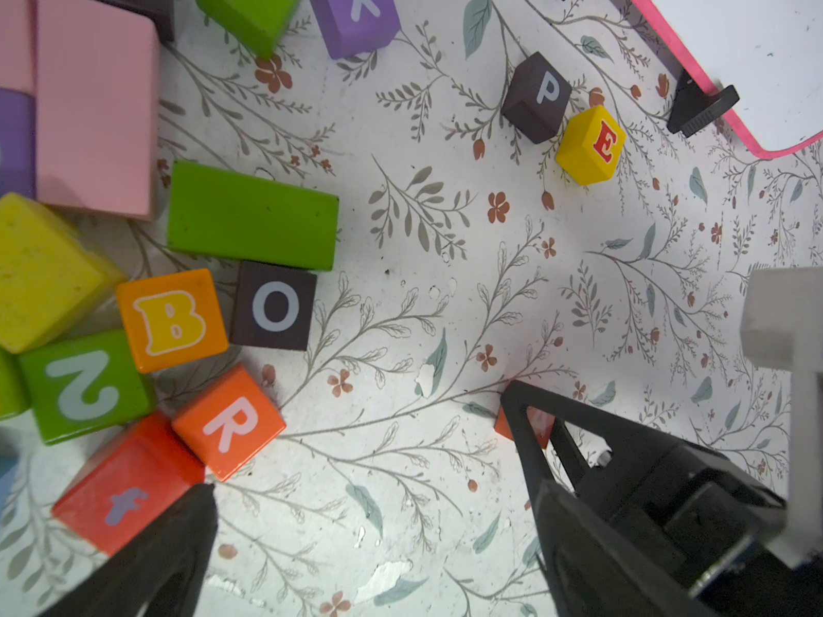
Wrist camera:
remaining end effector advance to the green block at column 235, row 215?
Close to 0.067 meters.

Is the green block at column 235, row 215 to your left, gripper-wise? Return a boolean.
True

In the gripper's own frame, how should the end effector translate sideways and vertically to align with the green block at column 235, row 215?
Move the gripper 0.056 meters left and 0.058 meters up.

